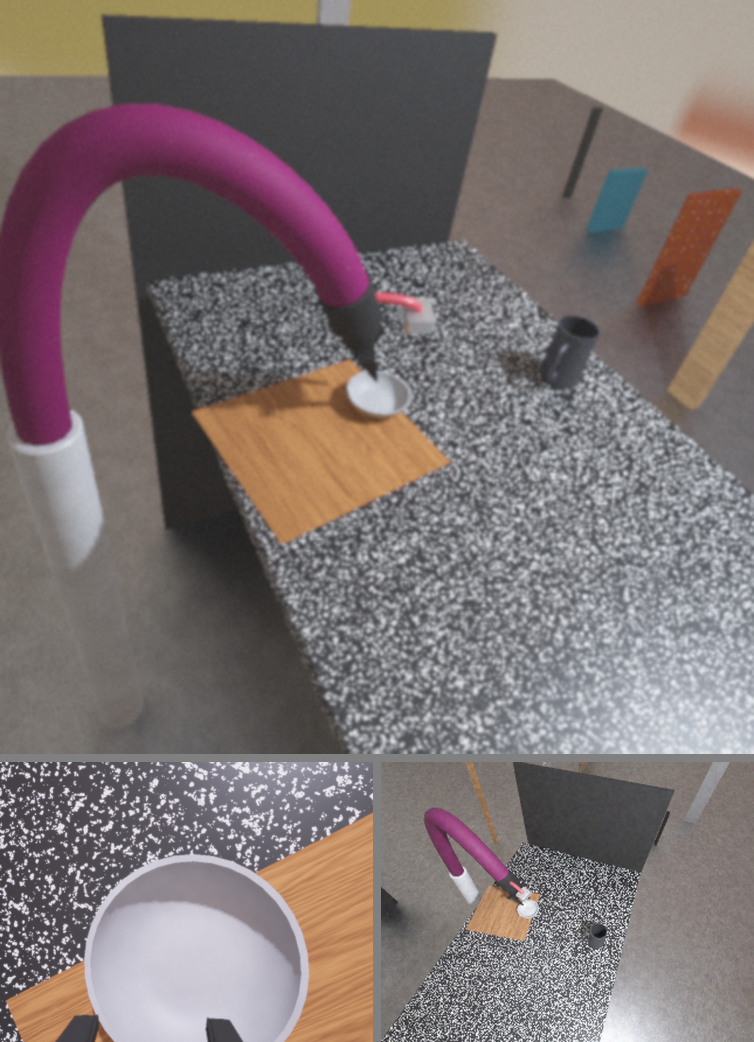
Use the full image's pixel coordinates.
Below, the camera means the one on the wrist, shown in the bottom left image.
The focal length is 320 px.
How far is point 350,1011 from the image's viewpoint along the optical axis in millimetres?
162

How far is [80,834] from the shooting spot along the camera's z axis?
0.182m

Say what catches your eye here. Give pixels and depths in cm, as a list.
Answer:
- bowl [195, 963]: 16.7 cm

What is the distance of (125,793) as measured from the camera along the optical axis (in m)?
0.179

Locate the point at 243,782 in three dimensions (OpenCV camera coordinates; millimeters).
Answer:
(30, -63, 171)

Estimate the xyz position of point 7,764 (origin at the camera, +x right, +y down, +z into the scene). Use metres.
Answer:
(-0.109, -0.084, 0.188)

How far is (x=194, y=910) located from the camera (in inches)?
6.58

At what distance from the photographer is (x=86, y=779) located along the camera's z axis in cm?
18.2

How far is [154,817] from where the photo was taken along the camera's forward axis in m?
0.177

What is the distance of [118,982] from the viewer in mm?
163

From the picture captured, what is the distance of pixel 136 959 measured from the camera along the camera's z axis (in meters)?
0.169
